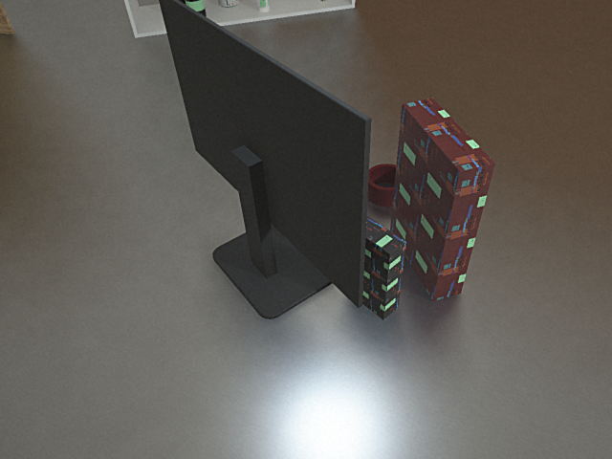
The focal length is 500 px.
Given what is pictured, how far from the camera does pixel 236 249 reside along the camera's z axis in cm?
103.2

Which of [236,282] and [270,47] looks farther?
[270,47]

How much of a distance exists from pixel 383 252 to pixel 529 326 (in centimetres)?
31.0

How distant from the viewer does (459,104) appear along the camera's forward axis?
1401mm

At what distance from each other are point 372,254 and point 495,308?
0.887 ft

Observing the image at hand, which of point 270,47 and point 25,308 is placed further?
point 270,47

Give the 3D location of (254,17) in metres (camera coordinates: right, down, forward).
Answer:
(-0.191, -0.789, 1.878)

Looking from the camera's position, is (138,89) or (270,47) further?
(270,47)

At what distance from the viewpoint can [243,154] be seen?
31.76 inches

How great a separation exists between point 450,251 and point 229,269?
0.425 m

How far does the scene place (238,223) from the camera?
110.2 centimetres

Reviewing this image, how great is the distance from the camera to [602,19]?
174.7cm

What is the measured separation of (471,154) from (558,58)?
1067mm

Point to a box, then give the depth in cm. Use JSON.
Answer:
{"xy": [382, 269], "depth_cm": 81.6}

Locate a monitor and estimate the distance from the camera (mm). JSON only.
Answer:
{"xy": [275, 164], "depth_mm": 761}

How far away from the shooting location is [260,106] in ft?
2.340

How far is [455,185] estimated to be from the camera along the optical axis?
737 millimetres

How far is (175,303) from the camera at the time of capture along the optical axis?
952mm

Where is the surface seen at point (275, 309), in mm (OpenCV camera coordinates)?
(-55, 146, 919)
